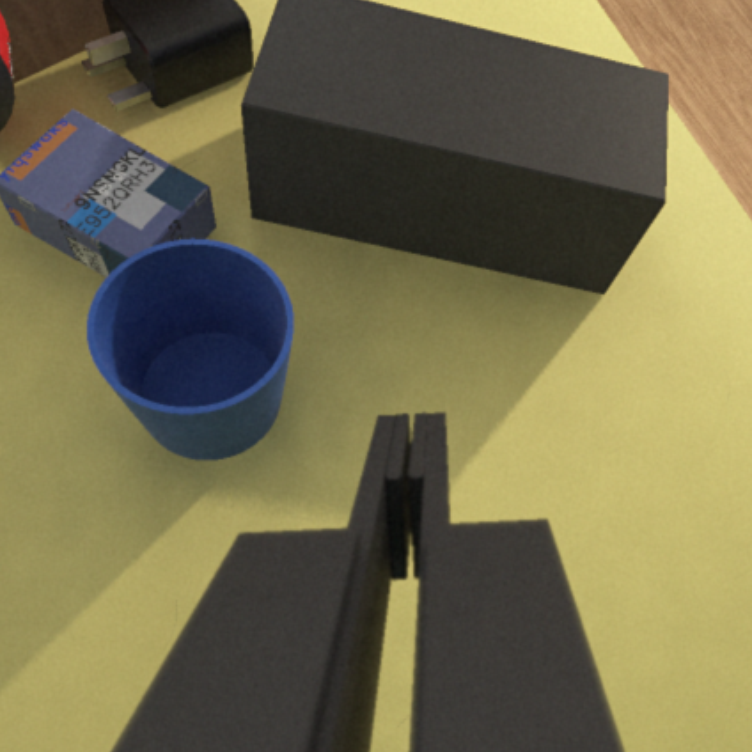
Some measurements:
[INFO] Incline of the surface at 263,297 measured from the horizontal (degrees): 85 deg
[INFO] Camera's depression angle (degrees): 65 deg
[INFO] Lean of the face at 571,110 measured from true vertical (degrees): 90 deg
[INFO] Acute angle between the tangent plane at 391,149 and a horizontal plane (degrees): 89 deg
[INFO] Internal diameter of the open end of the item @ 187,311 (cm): 5.8 cm
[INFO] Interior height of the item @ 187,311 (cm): 5.2 cm
